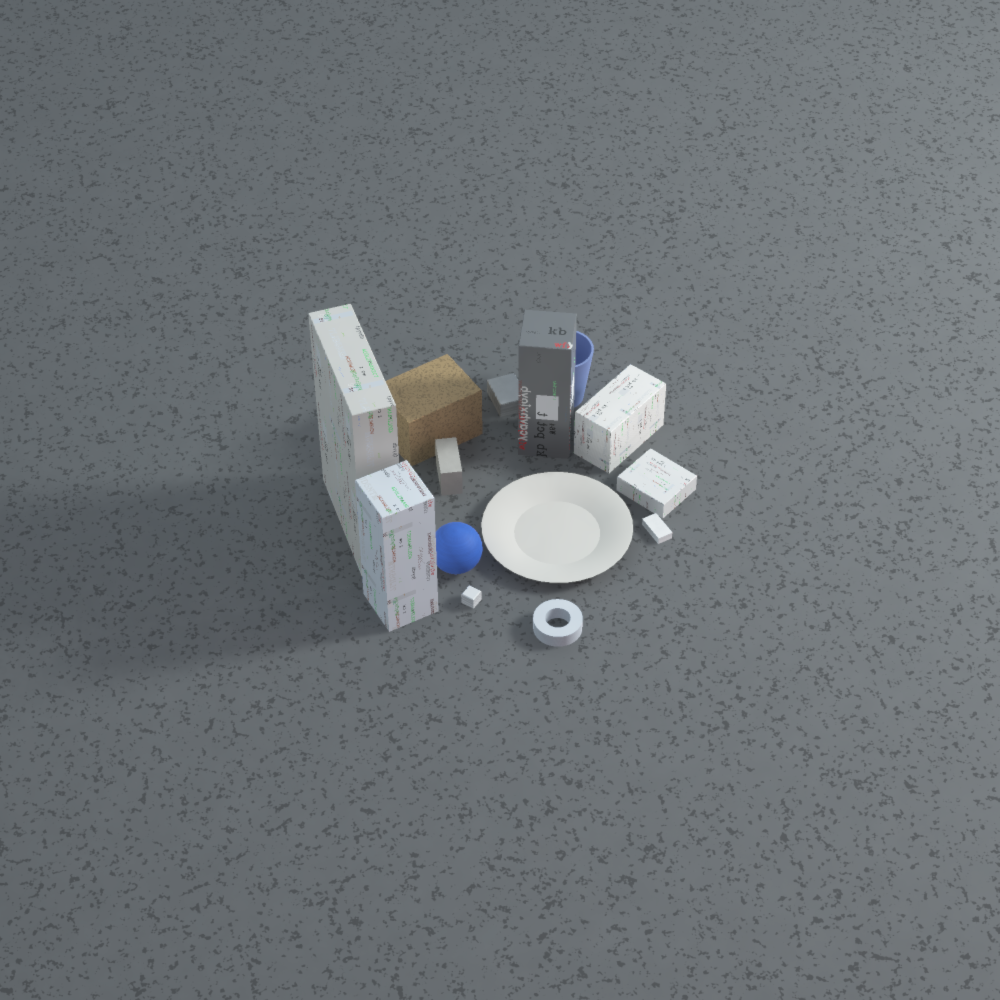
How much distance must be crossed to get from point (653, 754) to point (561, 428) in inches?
19.99

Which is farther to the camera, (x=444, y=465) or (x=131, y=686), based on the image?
(x=444, y=465)

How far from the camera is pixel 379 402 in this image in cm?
253.5

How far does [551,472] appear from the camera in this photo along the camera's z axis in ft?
9.337

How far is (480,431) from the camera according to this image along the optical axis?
114.70 inches

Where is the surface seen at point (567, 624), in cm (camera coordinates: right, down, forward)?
(8.4, 15.4, 266.0)

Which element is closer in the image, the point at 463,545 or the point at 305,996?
the point at 305,996

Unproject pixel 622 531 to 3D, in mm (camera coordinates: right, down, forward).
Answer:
(158, 41, 2776)

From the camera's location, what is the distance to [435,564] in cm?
263.5

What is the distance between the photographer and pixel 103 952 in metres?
2.361

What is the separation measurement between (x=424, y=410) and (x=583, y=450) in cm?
22.2

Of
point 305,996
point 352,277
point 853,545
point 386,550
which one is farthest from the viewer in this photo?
point 352,277

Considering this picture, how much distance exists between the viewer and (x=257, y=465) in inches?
113.39

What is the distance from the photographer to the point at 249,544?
2781 mm

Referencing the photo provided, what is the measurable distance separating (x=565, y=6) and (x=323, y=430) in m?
1.199

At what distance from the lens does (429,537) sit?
2595 millimetres

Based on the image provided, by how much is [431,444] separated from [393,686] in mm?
396

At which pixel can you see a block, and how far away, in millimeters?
(504, 394), 2938 millimeters
